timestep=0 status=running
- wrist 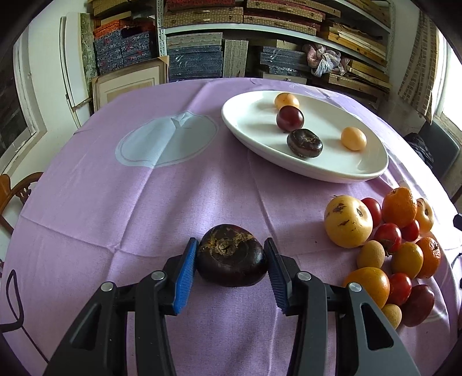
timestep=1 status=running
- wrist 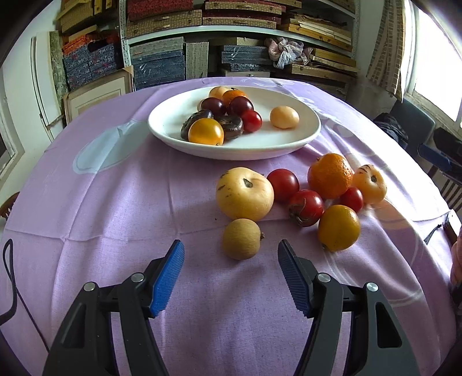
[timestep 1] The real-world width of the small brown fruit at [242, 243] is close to 2.6 centimeters.
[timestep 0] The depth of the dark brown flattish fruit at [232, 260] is 10.1 centimeters.
